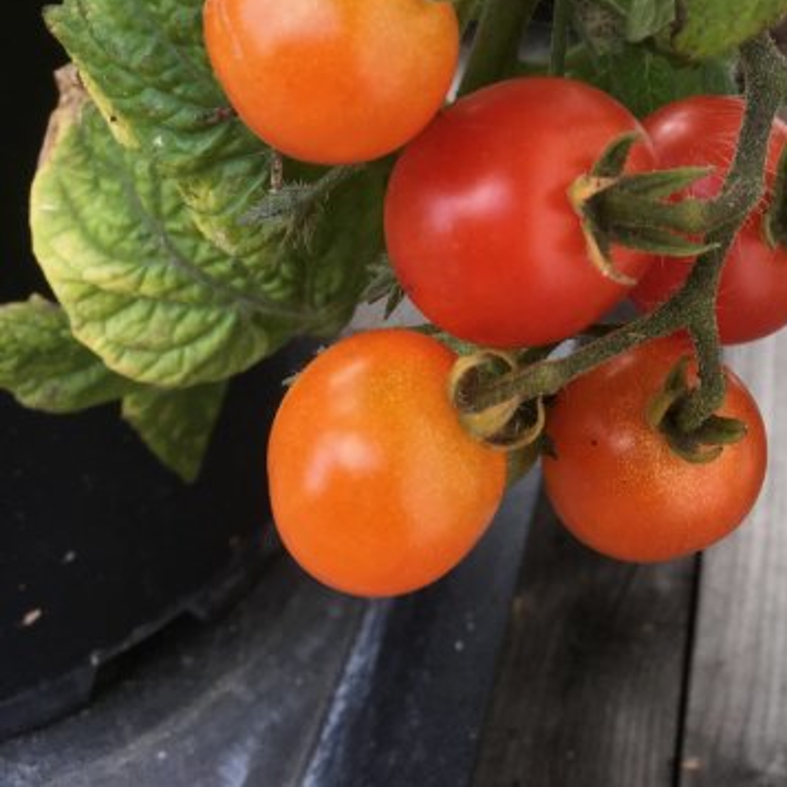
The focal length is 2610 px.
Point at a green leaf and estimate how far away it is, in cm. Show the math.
Location: (177, 265)
Opposite edges: (31, 221), (349, 309)
Span in the image = sqrt((349 - 31)**2 + (309 - 221)**2) = 330 px
Real span ~ 4.0 cm
Depth = focal length * real span / span in the image = 2610 * 4.0 / 330 = 31.6 cm
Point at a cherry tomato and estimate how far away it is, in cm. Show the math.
Location: (510, 212)
Opposite edges: (472, 340), (547, 80)
Span in the image = sqrt((547 - 472)**2 + (340 - 80)**2) = 271 px
Real span ~ 2.8 cm
Depth = focal length * real span / span in the image = 2610 * 2.8 / 271 = 27.0 cm
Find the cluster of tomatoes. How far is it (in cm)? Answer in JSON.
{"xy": [486, 217], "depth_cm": 26.6}
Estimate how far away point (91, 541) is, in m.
0.367
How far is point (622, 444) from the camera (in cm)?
28.1
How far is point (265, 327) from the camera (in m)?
0.325
